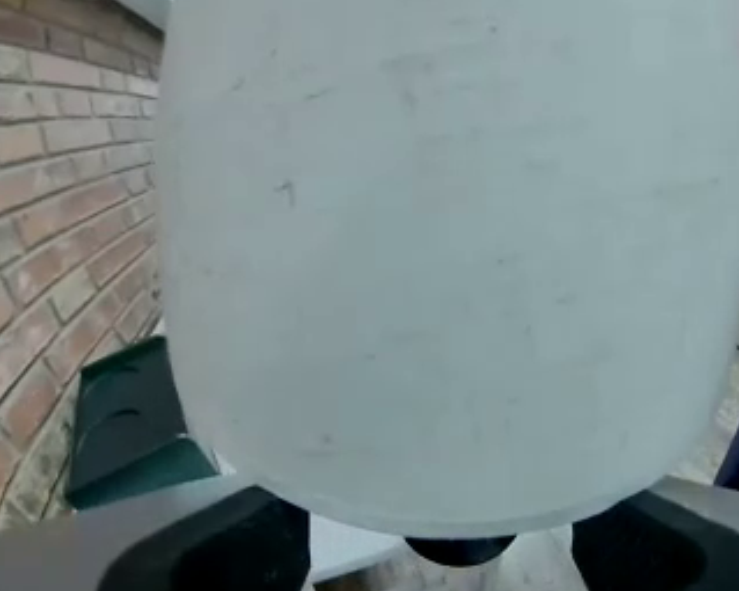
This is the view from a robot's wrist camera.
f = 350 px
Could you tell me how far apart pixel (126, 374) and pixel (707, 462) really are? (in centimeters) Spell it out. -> One hundred seventy-three centimetres.
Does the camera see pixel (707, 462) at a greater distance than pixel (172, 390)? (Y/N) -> Y.
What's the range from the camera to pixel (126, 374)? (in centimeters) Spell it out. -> Forty-four centimetres.
